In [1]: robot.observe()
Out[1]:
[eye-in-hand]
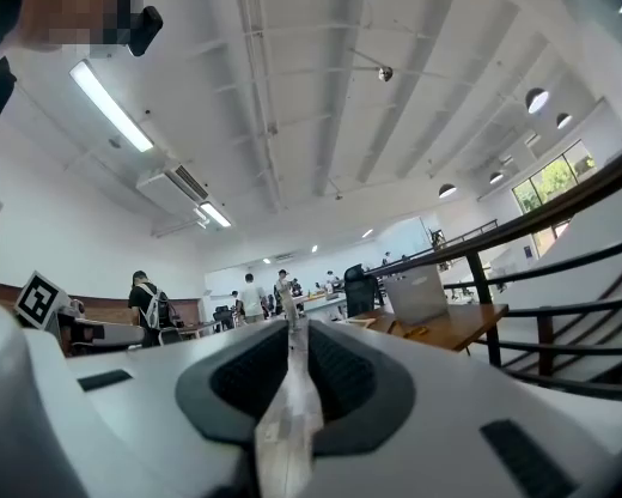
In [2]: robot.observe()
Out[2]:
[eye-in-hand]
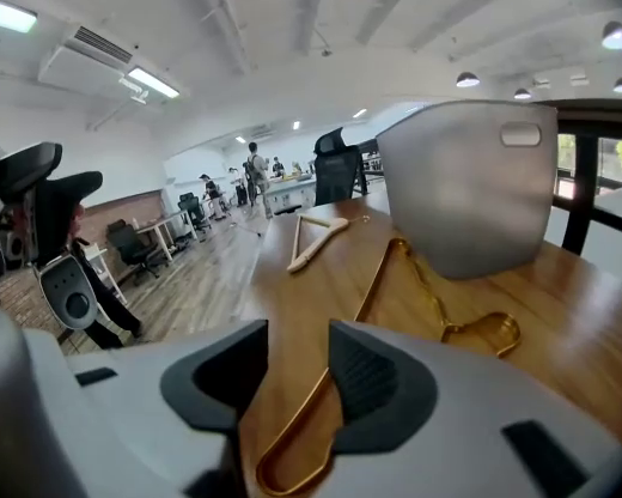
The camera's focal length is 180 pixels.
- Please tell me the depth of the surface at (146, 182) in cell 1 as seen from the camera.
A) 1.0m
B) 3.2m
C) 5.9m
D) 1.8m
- D)
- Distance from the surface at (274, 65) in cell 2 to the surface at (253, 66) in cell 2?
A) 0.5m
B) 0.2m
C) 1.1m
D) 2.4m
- A)
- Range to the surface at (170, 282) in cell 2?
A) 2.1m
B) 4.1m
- A)
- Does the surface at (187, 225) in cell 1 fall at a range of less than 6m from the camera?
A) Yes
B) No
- A)
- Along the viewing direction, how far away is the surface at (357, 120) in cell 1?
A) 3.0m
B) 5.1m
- A)
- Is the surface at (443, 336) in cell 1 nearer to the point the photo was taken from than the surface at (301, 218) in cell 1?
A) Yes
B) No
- A)
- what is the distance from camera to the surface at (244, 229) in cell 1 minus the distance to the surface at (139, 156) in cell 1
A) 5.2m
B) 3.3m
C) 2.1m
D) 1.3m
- B)
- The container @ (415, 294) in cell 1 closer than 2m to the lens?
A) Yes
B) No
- A)
